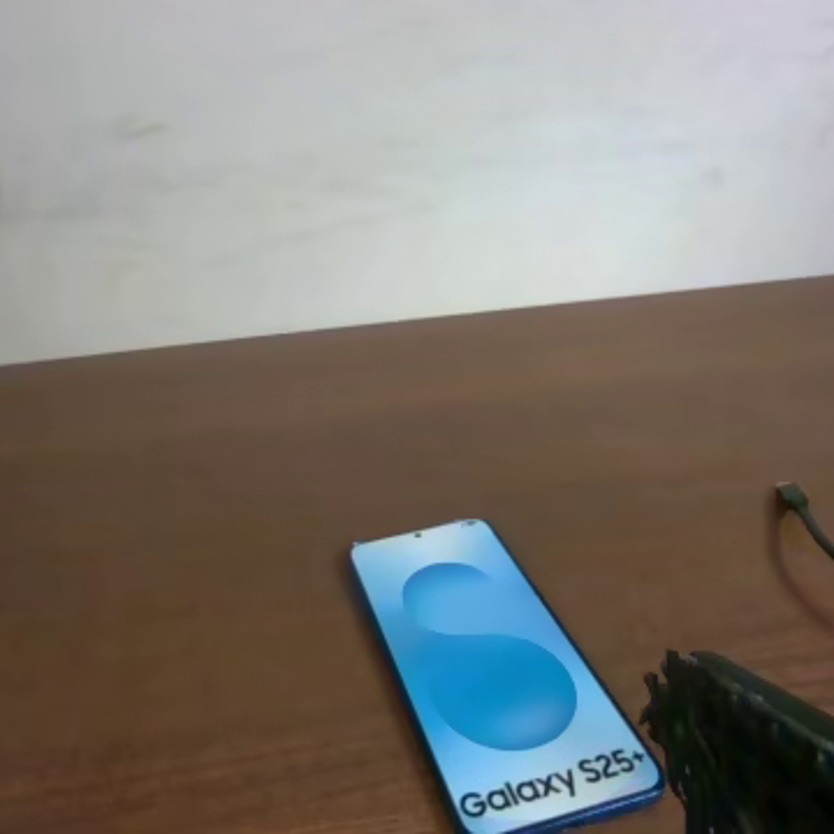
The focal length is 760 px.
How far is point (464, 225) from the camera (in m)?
0.60
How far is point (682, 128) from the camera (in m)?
0.59
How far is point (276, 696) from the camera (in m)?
0.31
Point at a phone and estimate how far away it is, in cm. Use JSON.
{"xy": [543, 761], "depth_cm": 27.0}
